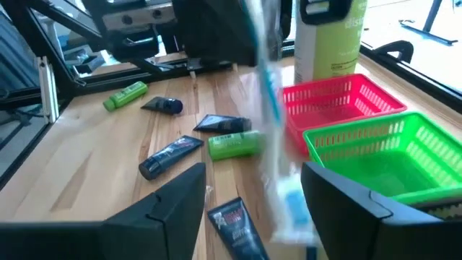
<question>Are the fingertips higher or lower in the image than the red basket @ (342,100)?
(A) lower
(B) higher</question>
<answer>(A) lower</answer>
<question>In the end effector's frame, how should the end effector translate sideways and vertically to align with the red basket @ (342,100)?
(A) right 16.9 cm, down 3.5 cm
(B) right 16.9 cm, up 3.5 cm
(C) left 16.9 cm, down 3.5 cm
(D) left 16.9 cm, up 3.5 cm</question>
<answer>(A) right 16.9 cm, down 3.5 cm</answer>
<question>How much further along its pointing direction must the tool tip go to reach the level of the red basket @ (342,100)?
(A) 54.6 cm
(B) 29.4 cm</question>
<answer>(B) 29.4 cm</answer>
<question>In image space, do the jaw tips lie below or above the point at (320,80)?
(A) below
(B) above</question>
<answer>(A) below</answer>
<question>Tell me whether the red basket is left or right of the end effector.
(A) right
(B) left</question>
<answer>(A) right</answer>
